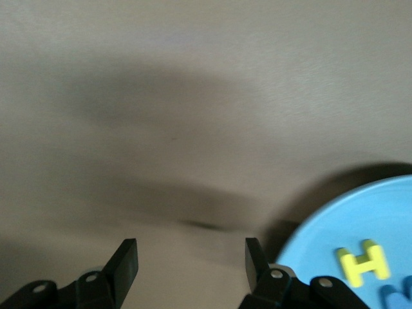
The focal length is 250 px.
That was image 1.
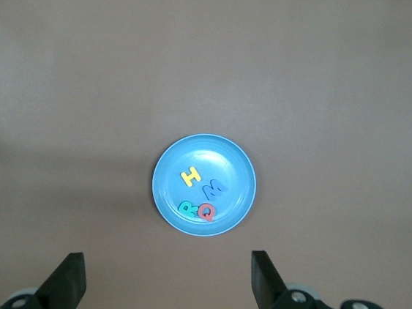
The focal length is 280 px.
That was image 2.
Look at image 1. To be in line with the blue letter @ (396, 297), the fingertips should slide 15.8 cm to the right.
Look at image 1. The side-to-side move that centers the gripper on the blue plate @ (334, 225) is 10.2 cm to the right.
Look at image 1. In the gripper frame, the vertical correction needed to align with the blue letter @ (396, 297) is 5.4 cm down.
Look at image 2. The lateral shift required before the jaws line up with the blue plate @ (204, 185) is 4.8 cm to the right.
